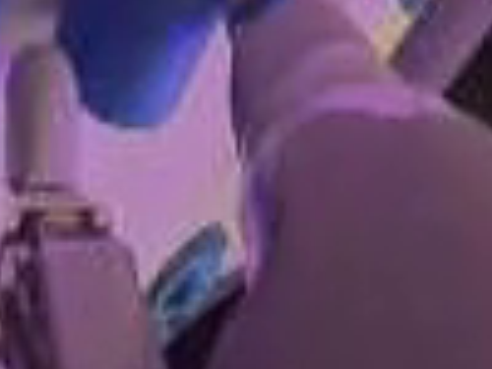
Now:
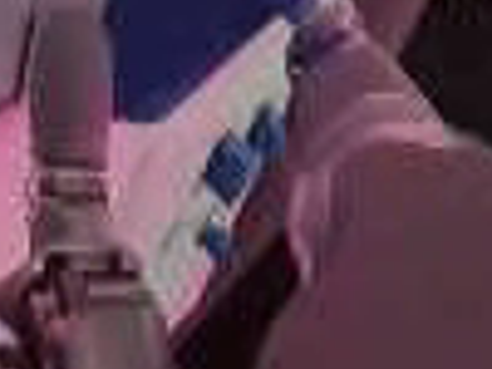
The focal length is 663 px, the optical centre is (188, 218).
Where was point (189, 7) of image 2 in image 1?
moved
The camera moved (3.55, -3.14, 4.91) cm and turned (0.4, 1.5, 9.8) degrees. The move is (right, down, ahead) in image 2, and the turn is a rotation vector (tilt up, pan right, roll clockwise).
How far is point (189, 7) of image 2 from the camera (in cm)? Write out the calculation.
Match in image 1: it moved, so can't triangulate
Estimated depth ≈ 12.2 cm
